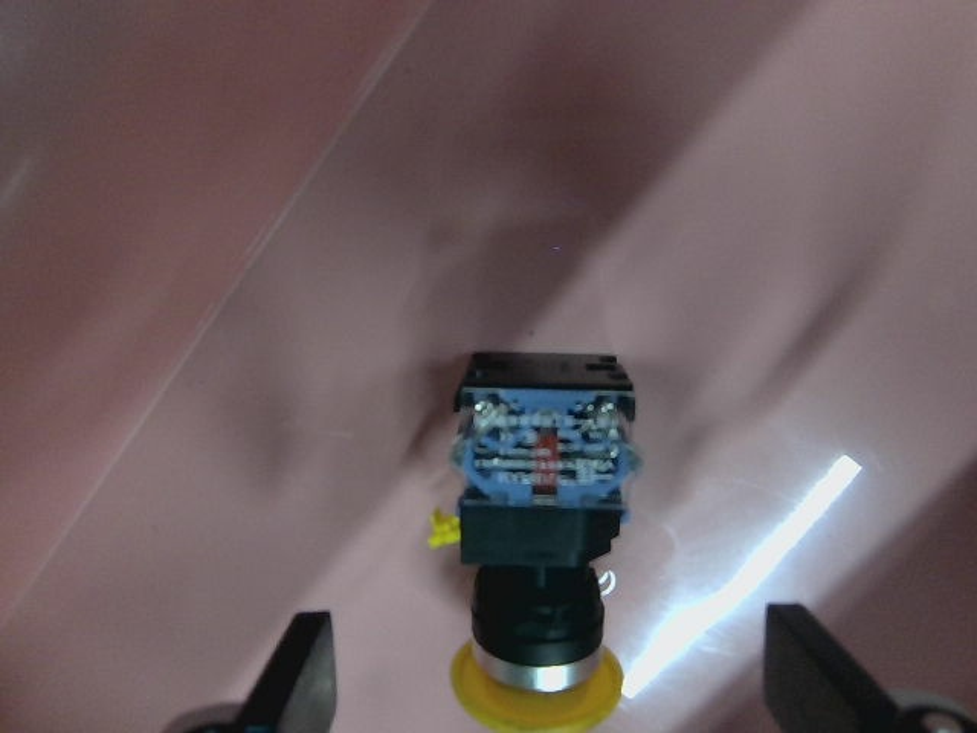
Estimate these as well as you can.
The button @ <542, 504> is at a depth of 5 in.
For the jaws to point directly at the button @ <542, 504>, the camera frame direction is up.
